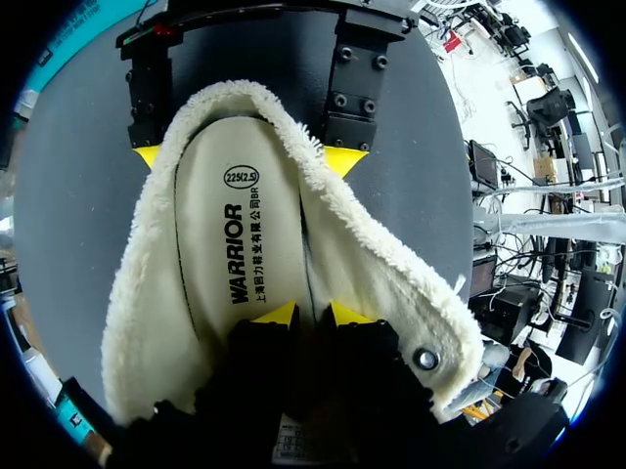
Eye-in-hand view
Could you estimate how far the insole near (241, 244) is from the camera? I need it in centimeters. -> About 9.3 cm.
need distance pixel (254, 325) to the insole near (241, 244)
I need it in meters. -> About 0.038 m.
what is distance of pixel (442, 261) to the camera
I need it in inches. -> About 5.9 in.
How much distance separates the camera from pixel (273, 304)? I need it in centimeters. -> About 9.7 cm.
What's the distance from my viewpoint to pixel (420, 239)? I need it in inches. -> About 5.6 in.
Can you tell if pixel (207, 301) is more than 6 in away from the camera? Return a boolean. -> False
